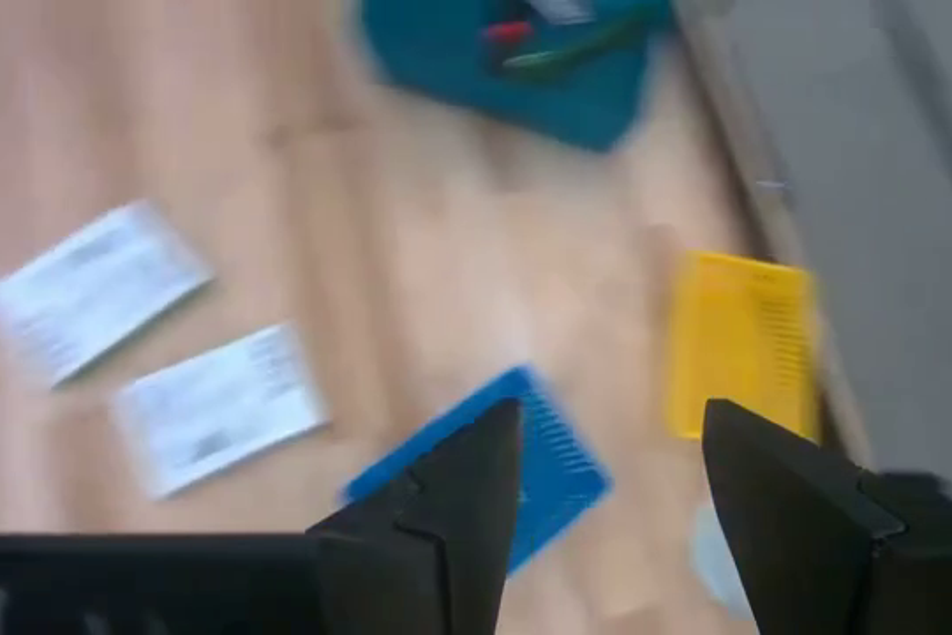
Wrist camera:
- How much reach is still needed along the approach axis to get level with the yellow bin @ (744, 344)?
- 385 mm.
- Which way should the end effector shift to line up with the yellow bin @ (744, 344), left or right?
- Right.
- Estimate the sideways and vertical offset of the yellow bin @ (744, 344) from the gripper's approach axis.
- Right 156 mm; down 148 mm.
